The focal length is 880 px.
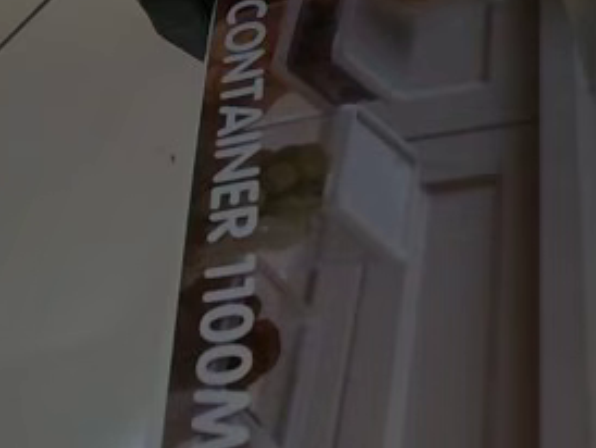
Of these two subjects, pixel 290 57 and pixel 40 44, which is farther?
pixel 40 44

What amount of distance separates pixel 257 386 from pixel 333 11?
0.04m

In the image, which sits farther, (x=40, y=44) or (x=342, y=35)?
(x=40, y=44)

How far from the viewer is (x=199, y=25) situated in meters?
0.10

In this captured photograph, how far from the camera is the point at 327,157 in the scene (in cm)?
8.3

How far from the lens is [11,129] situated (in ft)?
1.33

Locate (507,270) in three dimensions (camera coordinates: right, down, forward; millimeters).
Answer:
(19, 4, 79)

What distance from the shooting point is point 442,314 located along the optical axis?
3.07 inches

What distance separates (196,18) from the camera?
9.5cm

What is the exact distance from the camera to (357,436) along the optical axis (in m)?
0.07

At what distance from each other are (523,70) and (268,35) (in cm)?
2.6

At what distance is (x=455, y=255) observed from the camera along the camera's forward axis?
0.08m

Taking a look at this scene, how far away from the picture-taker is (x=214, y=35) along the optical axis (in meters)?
0.09

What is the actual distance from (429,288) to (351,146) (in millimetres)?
15

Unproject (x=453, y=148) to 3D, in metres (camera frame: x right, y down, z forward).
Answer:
(0.015, -0.007, 0.084)
